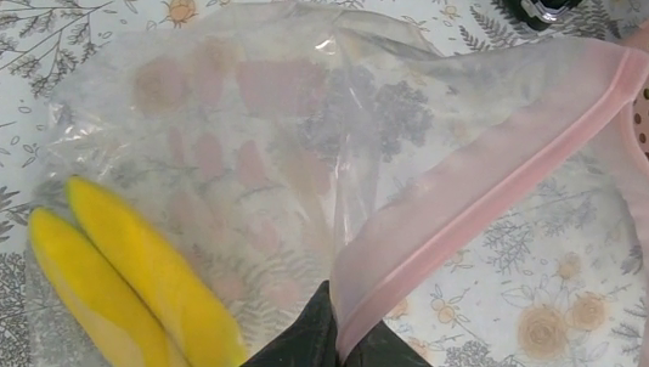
Operator: How far from the camera would you say the point at (291,0) is? Reply in plain English.
Robot: That's 381mm.
Operator: Let me know the depth of the point at (265,63). Reply in plain English.
Robot: Approximately 366mm.
Operator: Compute the norm of the vector from the point at (18,270) to the point at (265,63). Reply in plain English.
Robot: 208mm
Operator: The point at (18,270) — depth? Reply in plain English.
Robot: Maybe 335mm.
Operator: Checking: how far is the point at (531,293) from my camera right now? Reply in plain English.
Robot: It's about 378mm away.
Operator: whether the point at (114,277) is farther from the viewer than the point at (570,181)
Reply YES or NO.
Robot: NO
